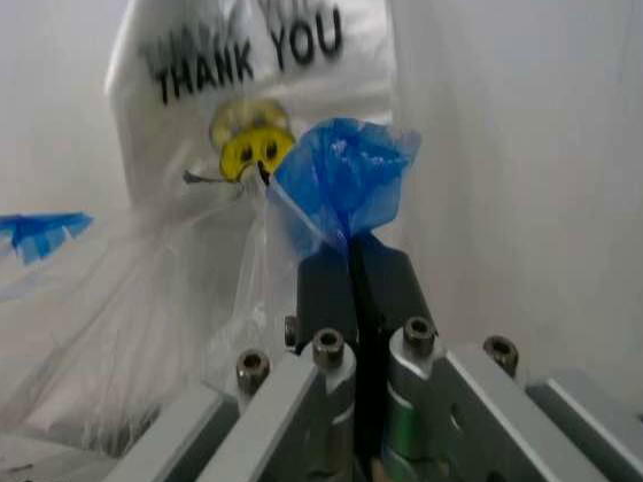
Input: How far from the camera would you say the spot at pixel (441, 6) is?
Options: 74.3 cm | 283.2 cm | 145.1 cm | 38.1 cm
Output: 38.1 cm
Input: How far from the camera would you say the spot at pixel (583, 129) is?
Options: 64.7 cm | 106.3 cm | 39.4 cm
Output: 39.4 cm
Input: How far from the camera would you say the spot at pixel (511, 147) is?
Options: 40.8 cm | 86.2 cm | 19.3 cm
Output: 40.8 cm
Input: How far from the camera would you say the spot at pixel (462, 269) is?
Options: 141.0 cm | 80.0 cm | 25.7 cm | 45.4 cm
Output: 45.4 cm
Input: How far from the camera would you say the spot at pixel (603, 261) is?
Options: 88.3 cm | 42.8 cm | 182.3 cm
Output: 42.8 cm
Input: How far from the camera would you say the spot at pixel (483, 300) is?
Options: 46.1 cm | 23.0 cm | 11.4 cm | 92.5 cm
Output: 46.1 cm
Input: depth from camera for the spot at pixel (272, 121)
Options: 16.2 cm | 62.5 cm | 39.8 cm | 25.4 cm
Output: 39.8 cm
